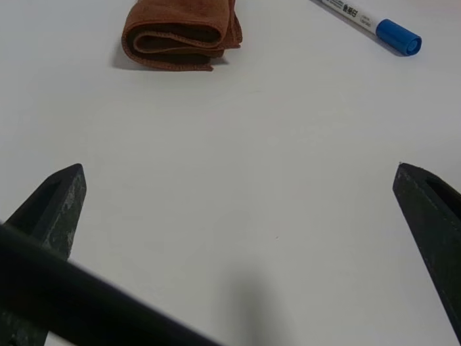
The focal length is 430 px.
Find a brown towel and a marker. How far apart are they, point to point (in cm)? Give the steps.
Brown towel: at (181, 25), depth ~ 32.4 cm
Marker: at (406, 41), depth ~ 33.4 cm
Offset in the image plane ~ 17.8 cm
Depth offset = 33.4 - 32.4 = 1.0 cm
Distance = sqrt(offset in the image plane**2 + depth offset**2) = sqrt(17.8**2 + 1.0**2) = 17.8 cm
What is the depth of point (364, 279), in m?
0.200
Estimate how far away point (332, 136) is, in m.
0.274
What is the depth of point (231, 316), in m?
0.190
